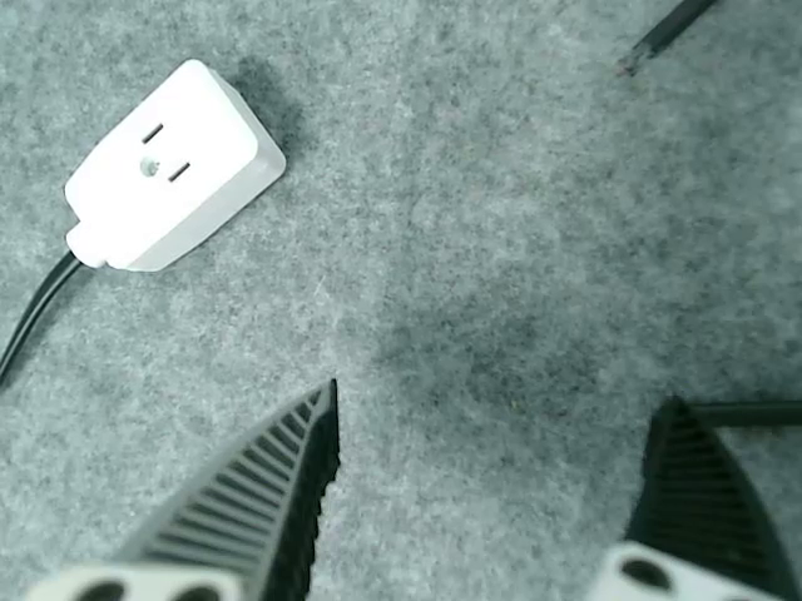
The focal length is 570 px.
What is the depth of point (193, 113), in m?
0.108
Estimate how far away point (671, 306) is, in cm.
11.3
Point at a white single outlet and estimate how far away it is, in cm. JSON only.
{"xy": [177, 167], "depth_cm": 10.9}
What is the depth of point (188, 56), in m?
0.125
